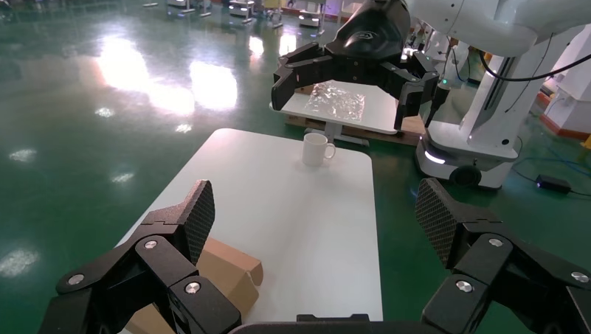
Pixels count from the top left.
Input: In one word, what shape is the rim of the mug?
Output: Round
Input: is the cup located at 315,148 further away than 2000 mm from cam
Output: nope
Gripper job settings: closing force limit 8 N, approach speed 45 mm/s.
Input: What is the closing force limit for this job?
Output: 8 N
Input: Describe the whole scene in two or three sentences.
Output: A white table stands on a shiny green floor, with a white mug near its far end and a brown cardboard box at its near left. Black gripper jaws frame the view on both sides, and another black gripper hangs above the table. A white robot on a rounded base stands at the right, and a second white surface with something shiny and crinkled on it is behind the table.
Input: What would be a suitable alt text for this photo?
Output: Robot grippers around a white table holding a mug and a cardboard box in a green-floored workspace.
